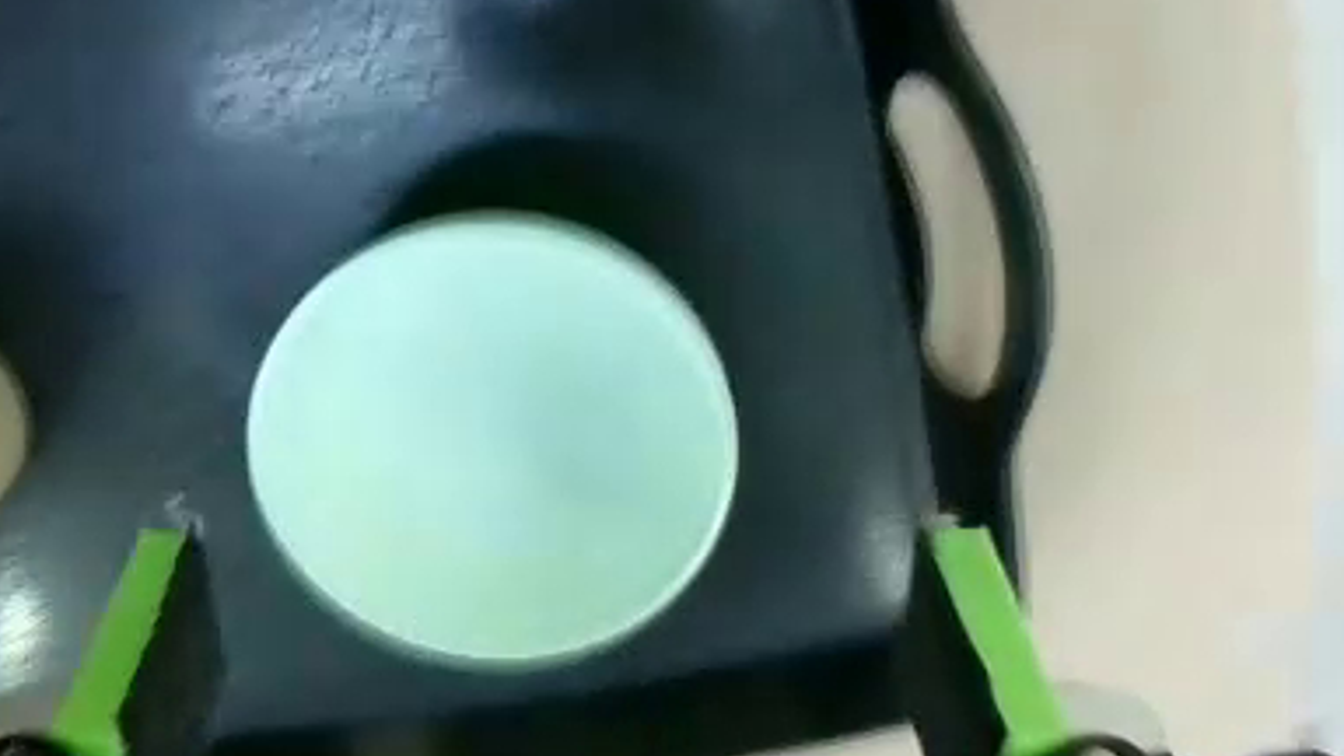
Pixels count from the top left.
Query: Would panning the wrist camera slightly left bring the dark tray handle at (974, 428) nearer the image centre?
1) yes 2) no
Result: 2)
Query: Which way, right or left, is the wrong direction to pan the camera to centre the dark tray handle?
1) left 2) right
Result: 1)
